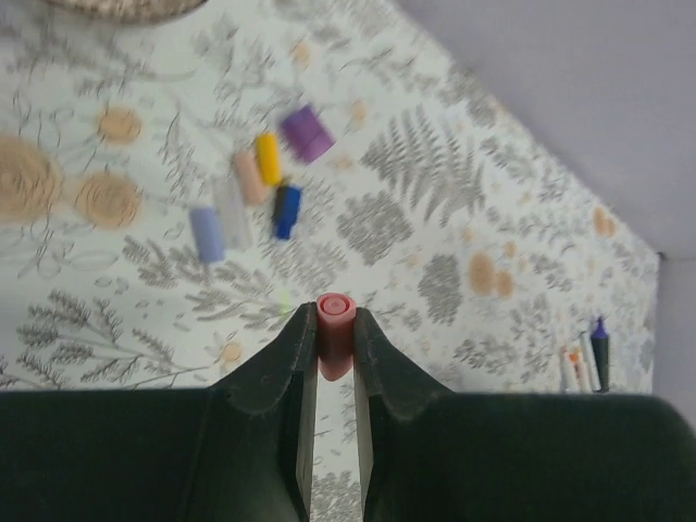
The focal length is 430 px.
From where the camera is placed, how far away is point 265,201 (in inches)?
10.40

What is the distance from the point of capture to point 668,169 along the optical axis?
507 mm

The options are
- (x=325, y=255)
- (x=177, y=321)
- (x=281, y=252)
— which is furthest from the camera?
(x=325, y=255)

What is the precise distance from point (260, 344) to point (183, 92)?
15.1 centimetres

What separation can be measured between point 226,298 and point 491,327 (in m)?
0.269

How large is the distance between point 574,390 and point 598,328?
9.5 centimetres

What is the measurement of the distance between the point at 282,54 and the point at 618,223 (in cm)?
57.1

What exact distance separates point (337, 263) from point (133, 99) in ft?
0.514

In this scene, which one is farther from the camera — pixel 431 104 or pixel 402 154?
pixel 431 104

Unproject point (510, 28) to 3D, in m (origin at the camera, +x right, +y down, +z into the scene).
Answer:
(0.148, -0.204, 0.364)

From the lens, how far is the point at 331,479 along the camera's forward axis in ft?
0.940

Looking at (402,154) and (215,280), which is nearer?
(215,280)

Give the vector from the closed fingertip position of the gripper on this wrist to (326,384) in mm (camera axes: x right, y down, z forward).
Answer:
(-7, 63, 139)

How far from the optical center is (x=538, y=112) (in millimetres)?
452

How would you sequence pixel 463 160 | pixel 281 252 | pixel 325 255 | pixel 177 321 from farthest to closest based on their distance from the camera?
pixel 463 160 → pixel 325 255 → pixel 281 252 → pixel 177 321

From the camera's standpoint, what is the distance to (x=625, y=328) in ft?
2.040

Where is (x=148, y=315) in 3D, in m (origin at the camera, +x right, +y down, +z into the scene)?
(-0.099, 0.026, 0.220)

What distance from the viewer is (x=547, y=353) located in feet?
1.558

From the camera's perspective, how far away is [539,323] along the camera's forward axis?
467 millimetres

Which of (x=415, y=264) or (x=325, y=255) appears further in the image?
(x=415, y=264)

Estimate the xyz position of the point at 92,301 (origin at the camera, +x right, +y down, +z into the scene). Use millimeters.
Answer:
(-119, 18, 205)

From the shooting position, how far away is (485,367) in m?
0.400

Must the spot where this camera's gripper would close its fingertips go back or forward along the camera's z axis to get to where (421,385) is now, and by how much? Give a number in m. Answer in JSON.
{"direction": "back", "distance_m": 0.068}

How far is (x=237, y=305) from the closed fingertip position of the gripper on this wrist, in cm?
11.7

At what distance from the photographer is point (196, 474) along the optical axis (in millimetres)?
34

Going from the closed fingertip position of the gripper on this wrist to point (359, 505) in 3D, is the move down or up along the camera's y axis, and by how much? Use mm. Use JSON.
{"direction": "down", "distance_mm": 152}

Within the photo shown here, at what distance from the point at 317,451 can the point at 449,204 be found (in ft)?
0.757
